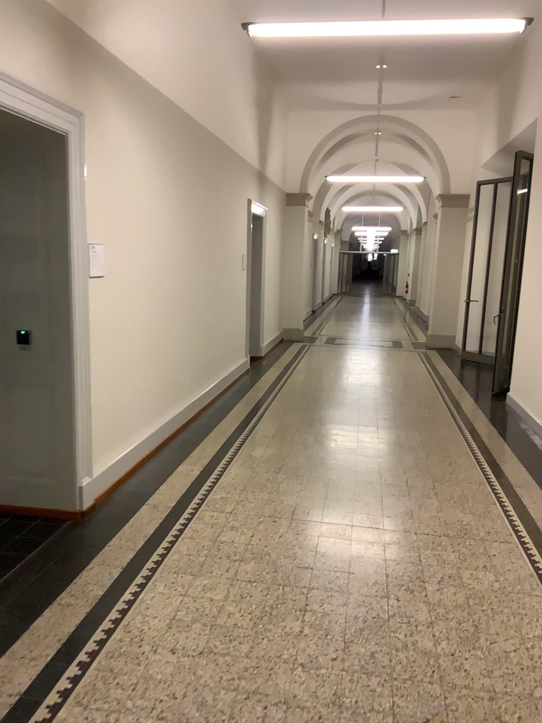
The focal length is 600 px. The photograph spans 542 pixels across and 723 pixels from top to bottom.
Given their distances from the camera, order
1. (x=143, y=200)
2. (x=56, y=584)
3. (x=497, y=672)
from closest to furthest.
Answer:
1. (x=497, y=672)
2. (x=56, y=584)
3. (x=143, y=200)

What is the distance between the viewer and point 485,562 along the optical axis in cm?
343

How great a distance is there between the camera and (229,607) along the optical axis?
288 cm

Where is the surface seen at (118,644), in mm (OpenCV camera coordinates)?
(-654, 1254, 2588)

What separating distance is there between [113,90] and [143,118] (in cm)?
58

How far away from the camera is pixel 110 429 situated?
4.32m

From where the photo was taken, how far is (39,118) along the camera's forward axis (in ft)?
10.3

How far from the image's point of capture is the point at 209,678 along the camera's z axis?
2.41 meters

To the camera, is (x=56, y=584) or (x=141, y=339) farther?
(x=141, y=339)

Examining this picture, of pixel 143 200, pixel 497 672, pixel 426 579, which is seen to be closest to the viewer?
pixel 497 672

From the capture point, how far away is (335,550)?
3.49 metres

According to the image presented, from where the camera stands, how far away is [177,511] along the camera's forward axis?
3.94 m

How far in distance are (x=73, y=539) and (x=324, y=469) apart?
6.79 ft

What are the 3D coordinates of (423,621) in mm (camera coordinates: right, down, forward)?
(726, 1266, 2834)

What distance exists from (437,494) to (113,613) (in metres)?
2.51

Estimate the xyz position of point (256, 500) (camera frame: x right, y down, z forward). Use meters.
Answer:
(-0.09, 1.02, 4.18)

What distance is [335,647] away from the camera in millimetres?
2617

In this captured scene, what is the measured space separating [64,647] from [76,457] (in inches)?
56.3

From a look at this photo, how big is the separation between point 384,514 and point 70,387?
2199 millimetres

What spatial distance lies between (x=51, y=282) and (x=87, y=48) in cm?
146

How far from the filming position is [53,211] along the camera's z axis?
355 centimetres

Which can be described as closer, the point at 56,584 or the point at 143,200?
the point at 56,584
